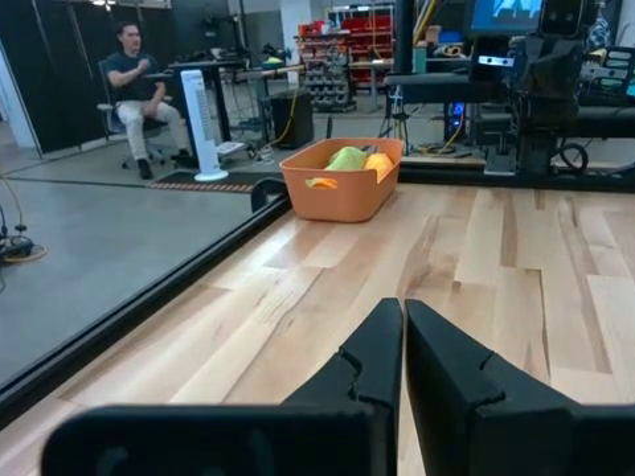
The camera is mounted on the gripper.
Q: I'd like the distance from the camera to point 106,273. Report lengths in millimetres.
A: approximately 2145 millimetres
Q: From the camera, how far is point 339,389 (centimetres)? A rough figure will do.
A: approximately 6 centimetres
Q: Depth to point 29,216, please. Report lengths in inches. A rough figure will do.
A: approximately 116 inches
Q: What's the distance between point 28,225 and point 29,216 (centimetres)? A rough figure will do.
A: approximately 17 centimetres
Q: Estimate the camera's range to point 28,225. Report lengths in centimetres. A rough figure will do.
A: approximately 282 centimetres
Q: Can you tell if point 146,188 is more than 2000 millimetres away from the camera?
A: yep
